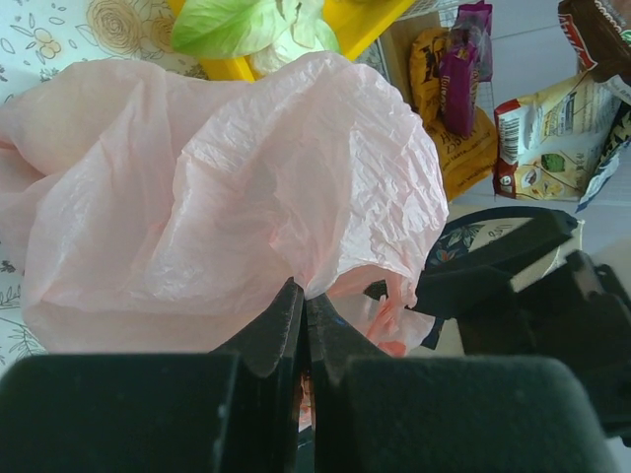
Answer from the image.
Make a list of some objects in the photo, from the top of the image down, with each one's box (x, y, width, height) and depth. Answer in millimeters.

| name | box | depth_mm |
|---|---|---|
| yellow plastic basket | [168, 0, 246, 82] | 453 |
| purple snack package | [448, 0, 45, 82] | 557 |
| green leafy vegetable | [172, 0, 127, 59] | 266 |
| green leafy vegetable | [250, 0, 90, 76] | 309 |
| brown snack package | [409, 28, 89, 173] | 646 |
| purple snack package | [440, 41, 39, 96] | 551 |

